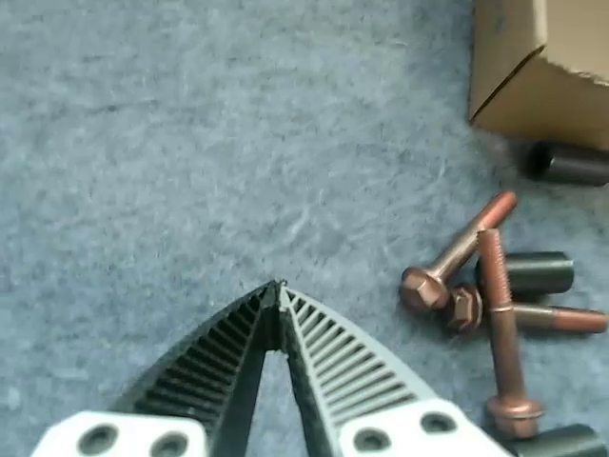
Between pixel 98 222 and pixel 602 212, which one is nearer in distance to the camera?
pixel 98 222

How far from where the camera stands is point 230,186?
7.12 inches

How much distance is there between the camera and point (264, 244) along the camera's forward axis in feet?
0.571

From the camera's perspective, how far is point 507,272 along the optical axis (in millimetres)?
171

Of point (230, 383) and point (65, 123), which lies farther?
point (65, 123)

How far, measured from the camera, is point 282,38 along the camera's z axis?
0.703ft

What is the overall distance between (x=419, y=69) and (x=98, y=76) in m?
0.154

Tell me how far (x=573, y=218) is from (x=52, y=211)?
22.6 centimetres

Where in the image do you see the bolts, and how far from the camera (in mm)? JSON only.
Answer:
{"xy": [495, 275], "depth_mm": 162}

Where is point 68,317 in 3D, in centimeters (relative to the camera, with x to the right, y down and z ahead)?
(-8.4, 3.1, 15.3)

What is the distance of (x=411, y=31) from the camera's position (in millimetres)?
230

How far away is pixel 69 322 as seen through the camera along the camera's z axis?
0.153 m

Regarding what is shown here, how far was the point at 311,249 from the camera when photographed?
17.6 centimetres

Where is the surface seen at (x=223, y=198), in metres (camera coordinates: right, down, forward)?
(-0.034, -0.013, 0.179)

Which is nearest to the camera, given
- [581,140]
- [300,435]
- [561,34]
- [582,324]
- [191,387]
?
[191,387]

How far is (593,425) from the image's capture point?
0.556 feet

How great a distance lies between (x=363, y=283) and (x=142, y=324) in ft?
0.281

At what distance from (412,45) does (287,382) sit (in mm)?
179
